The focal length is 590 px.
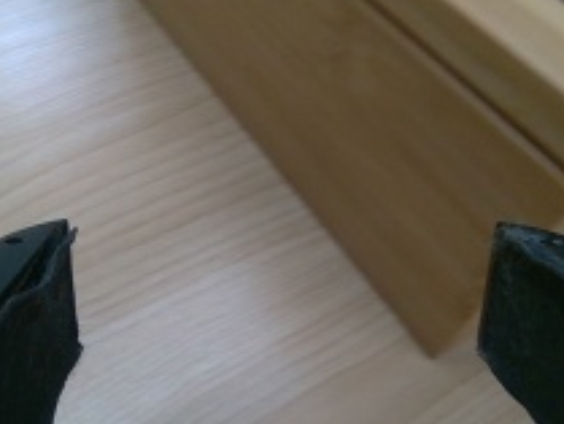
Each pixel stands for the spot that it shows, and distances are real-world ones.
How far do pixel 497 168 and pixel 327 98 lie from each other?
58 millimetres

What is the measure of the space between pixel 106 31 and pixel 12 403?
20.4cm

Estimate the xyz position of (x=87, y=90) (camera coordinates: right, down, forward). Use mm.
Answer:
(-74, -46, 220)

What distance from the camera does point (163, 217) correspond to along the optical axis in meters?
0.190

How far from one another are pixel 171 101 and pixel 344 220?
8.4cm

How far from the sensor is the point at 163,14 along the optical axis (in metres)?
0.245

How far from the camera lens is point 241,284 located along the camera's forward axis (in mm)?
179

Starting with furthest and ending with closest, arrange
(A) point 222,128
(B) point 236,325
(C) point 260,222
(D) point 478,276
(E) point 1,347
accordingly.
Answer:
(A) point 222,128 > (C) point 260,222 > (B) point 236,325 > (D) point 478,276 > (E) point 1,347

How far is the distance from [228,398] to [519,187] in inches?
3.51

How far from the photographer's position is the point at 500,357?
9.7 cm

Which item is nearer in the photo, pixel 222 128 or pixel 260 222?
pixel 260 222

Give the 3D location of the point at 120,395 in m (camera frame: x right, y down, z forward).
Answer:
(-0.043, 0.049, 0.151)

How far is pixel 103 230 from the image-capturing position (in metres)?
0.182

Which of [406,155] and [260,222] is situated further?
[260,222]

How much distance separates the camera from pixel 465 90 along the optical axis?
133mm

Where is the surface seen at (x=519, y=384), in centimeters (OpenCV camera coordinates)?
(3.6, 2.7, 9.2)

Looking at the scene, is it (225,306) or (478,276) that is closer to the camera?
(478,276)

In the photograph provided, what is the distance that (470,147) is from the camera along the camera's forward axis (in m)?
0.138

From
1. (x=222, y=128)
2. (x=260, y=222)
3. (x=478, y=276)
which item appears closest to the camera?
(x=478, y=276)

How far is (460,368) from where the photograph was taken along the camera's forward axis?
0.175 m

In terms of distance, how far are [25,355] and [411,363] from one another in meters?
0.124

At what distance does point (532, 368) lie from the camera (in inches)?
3.50

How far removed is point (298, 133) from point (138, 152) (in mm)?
57
